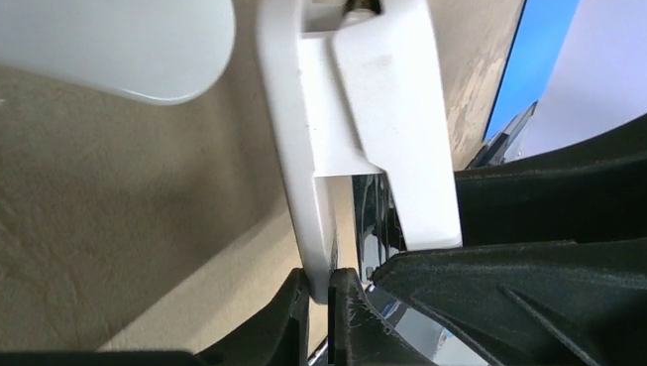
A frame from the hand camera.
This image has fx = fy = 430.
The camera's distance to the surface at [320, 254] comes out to 0.121 m.
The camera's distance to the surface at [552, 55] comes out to 0.549 m.
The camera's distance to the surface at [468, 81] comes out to 0.332 m.
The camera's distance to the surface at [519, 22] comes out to 0.398 m.
